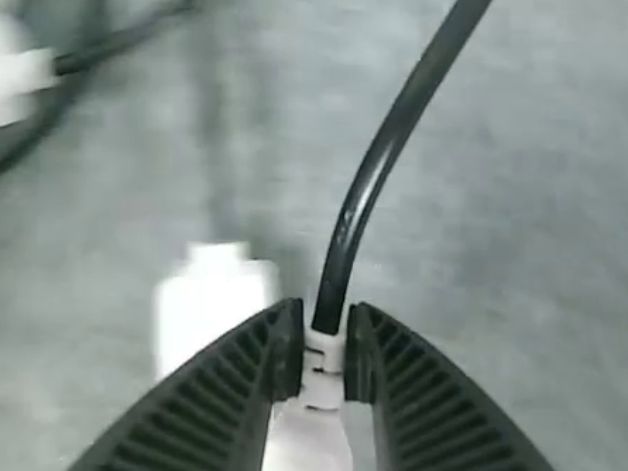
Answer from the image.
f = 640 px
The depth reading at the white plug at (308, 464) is 138 mm.
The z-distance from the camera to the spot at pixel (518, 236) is 208 mm.
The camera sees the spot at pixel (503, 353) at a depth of 211 mm.
